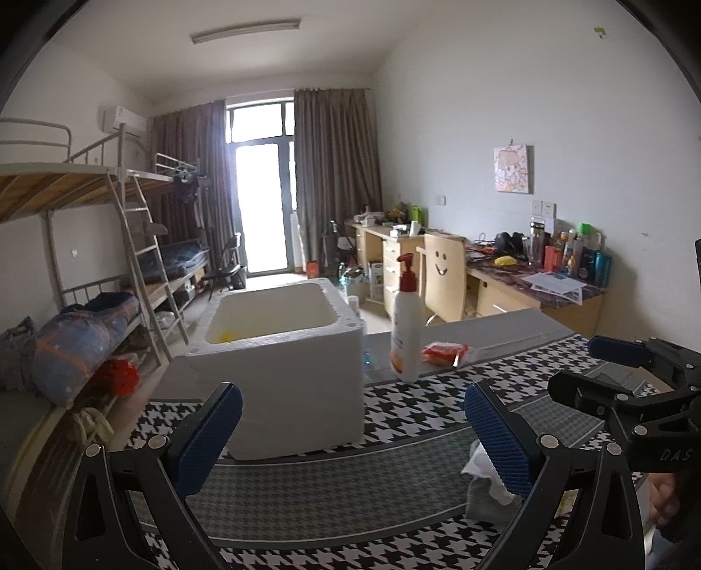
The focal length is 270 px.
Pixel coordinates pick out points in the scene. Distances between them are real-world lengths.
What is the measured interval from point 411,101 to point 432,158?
0.804m

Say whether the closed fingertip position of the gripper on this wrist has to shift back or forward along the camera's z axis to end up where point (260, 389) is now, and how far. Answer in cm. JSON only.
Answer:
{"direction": "forward", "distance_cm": 11.0}

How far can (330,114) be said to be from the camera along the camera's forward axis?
3.108 m

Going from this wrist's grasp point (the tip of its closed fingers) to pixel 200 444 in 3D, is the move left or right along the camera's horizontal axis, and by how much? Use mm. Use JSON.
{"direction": "left", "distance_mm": 49}

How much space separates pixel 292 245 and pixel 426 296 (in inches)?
109.63

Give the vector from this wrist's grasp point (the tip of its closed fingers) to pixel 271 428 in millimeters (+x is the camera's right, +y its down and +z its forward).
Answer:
(-87, 98, 132)

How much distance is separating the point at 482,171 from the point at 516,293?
48.30 inches

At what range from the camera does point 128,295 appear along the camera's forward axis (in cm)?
138.1

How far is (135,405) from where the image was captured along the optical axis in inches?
48.21

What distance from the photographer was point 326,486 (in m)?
0.248

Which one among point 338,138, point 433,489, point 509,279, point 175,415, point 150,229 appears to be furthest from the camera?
point 338,138

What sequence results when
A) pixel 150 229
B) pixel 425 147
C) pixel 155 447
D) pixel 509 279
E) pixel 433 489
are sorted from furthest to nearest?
pixel 425 147 > pixel 150 229 > pixel 509 279 > pixel 433 489 > pixel 155 447

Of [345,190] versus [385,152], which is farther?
[345,190]

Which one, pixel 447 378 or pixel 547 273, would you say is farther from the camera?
pixel 547 273

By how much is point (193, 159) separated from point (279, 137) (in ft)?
4.158

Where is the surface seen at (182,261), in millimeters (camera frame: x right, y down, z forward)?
(-1967, -500, 2649)

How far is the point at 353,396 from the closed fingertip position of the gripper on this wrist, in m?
0.159

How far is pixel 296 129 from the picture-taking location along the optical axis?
3089 mm

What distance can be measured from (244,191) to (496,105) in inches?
130.74

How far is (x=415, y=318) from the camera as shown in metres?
0.377

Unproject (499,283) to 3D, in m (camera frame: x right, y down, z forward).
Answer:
(0.537, -0.080, 0.882)

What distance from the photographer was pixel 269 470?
0.264 m

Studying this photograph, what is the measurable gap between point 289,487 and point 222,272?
2.910m

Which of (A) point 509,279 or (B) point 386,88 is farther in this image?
(B) point 386,88

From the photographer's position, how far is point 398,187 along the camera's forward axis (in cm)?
305.2

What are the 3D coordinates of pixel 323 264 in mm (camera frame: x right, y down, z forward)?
(-385, -545, 3592)

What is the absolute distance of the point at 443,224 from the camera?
223.4 cm
